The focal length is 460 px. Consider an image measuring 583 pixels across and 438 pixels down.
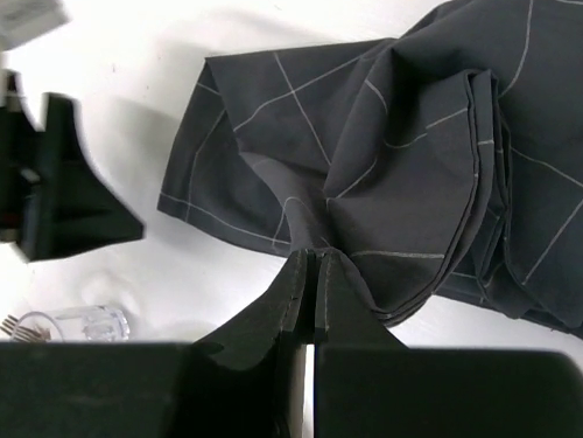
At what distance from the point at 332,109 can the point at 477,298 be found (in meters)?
0.163

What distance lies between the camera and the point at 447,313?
0.308 metres

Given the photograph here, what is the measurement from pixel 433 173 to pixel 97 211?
0.222 metres

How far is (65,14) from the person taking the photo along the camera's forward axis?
0.275 m

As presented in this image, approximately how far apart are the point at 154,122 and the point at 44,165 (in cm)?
14.7

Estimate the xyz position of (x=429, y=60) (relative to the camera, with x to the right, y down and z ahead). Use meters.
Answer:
(0.085, -0.098, 0.272)

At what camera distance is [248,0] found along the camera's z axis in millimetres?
368

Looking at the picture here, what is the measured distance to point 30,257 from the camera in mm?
285

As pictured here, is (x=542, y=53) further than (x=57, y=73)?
No

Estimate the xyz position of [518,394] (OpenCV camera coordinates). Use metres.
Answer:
(0.016, 0.012, 0.030)

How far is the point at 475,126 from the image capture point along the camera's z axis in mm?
249

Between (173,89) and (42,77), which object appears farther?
(42,77)

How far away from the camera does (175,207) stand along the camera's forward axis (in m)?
0.389

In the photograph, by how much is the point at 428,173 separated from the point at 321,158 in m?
0.088

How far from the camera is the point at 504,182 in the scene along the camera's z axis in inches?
9.98

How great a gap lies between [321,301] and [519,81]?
22.0cm

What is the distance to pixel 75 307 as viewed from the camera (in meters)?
0.460

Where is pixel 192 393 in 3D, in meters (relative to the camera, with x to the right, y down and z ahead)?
(-0.008, 0.014, 0.038)

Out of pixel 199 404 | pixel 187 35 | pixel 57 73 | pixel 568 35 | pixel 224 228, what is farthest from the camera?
pixel 57 73

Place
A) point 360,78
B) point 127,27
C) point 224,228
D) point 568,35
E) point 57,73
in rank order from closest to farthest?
1. point 568,35
2. point 360,78
3. point 224,228
4. point 127,27
5. point 57,73

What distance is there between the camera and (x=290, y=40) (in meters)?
0.351

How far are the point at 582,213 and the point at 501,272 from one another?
5.8 cm

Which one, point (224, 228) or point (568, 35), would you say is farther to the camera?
point (224, 228)
